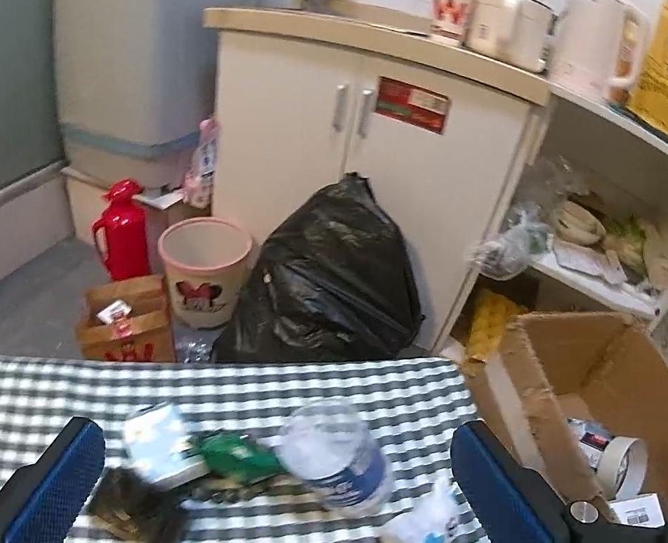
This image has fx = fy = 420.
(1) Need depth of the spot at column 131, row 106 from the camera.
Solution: About 90.9 cm
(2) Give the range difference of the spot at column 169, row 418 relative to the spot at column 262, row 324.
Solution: About -58.8 cm
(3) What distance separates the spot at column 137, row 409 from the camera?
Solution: About 33.3 cm
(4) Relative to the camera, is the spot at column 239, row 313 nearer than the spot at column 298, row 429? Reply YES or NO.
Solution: NO
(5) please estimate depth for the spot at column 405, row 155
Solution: About 83.2 cm
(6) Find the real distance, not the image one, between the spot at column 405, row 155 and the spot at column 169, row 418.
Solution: About 69.2 cm
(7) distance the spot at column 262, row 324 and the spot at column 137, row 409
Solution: About 56.4 cm
